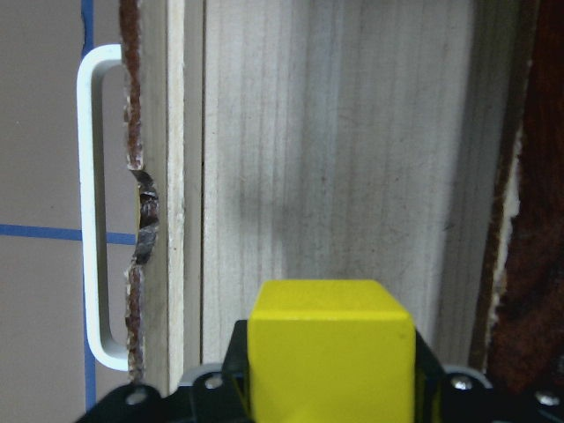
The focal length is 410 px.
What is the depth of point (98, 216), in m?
0.21
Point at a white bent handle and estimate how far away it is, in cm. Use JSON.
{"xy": [102, 57], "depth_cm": 19.5}
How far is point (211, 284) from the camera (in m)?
0.25
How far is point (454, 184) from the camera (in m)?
0.24
